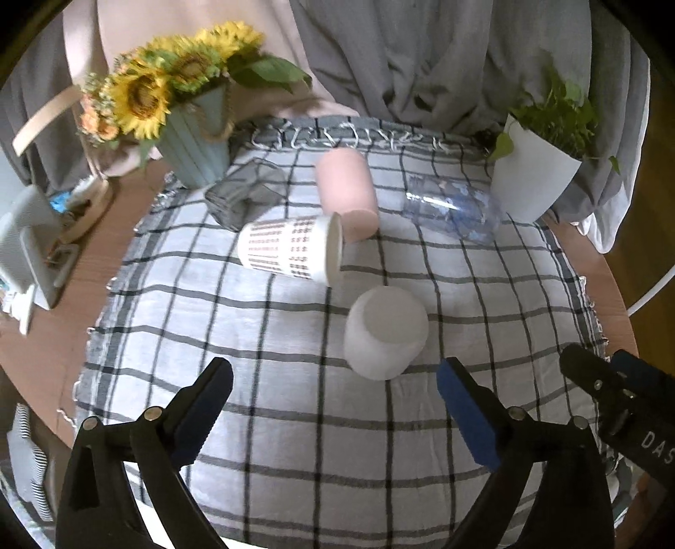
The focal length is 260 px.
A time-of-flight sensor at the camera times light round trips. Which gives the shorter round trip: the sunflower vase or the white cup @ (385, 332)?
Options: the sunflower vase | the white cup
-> the white cup
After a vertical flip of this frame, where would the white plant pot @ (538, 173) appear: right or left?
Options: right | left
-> right
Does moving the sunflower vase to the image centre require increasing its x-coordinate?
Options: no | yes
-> yes
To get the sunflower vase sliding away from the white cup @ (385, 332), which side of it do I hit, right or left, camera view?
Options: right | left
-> right
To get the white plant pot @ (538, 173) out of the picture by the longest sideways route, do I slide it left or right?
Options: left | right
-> left
